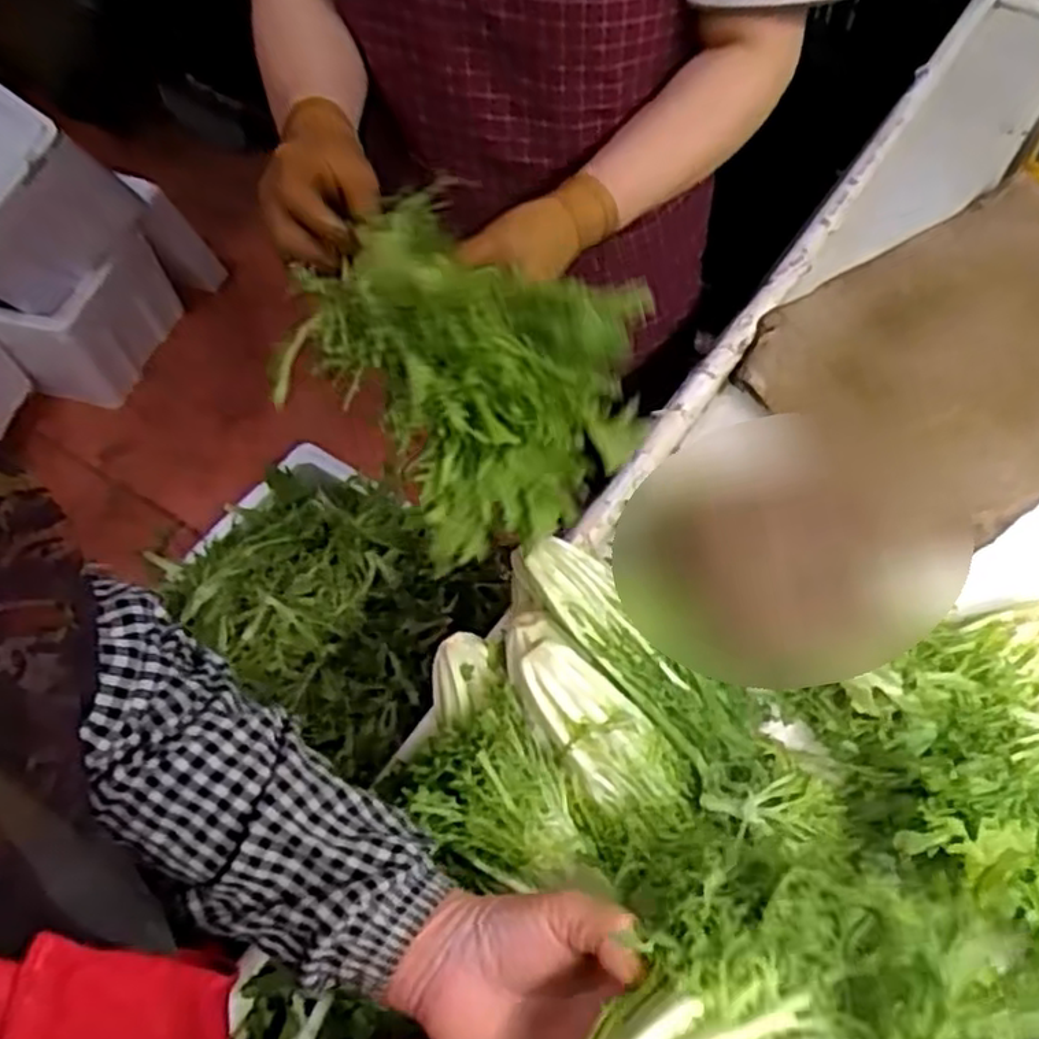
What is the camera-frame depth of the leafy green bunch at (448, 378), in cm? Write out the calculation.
Edge pixels: (299, 271), (557, 533)
Physical span across the line of sight ≈ 21.4 cm
Apparent span = √((557 - 299)² + (533 - 271)²) = 368 px
Focal length ≈ 880 px
Depth = focal length × physical span / apparent span = 880 × 21.4 / 368 = 51.2 cm
